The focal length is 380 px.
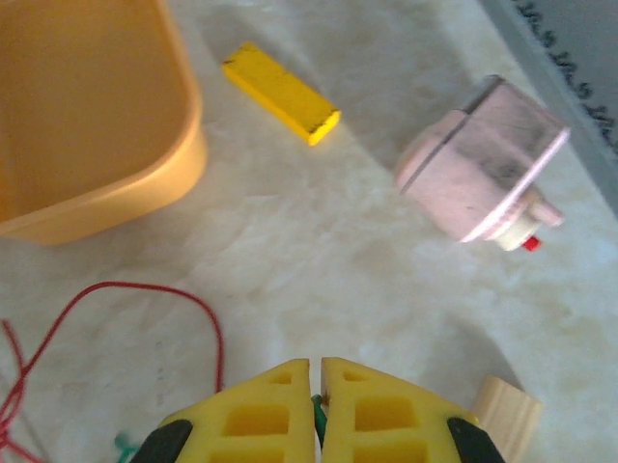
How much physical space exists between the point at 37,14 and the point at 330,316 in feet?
1.086

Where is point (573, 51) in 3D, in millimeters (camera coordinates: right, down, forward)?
(227, -159, 323)

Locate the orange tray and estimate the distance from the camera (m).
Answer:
[77,116], 0.278 m

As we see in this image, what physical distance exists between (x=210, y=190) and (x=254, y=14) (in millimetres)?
156

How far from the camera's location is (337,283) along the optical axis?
24.7 centimetres

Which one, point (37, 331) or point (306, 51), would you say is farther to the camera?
point (306, 51)

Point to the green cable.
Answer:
(317, 416)

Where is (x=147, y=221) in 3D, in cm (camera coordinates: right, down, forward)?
(-11.1, -1.0, 25.9)

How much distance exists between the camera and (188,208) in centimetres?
26.2

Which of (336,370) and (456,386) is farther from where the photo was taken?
(456,386)

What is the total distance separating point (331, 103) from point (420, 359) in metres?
0.190

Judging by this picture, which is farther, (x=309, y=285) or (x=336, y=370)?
(x=309, y=285)

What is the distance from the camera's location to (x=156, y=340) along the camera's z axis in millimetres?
237

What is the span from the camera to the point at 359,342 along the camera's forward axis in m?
0.236

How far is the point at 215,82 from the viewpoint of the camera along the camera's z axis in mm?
290

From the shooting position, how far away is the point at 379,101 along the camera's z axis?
0.284 metres

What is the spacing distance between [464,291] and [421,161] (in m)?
0.092

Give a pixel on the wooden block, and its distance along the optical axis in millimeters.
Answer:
[507,410], 212 millimeters

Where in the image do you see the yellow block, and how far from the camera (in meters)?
[281, 94], 0.269 meters

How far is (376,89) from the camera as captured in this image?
28.7 cm

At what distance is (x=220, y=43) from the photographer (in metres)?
0.299
